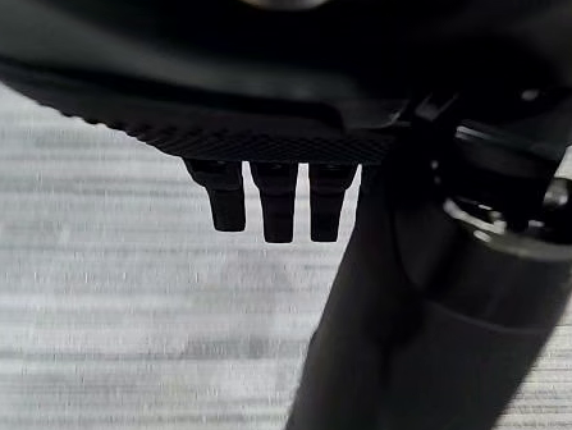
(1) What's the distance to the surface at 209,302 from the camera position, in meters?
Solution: 0.621
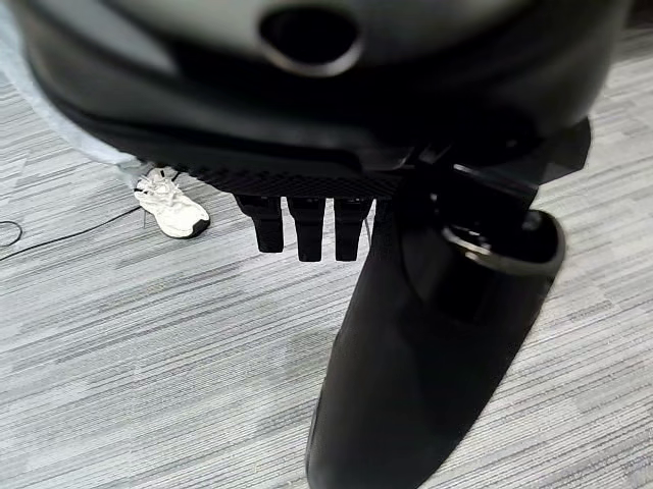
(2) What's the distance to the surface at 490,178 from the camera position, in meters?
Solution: 0.067
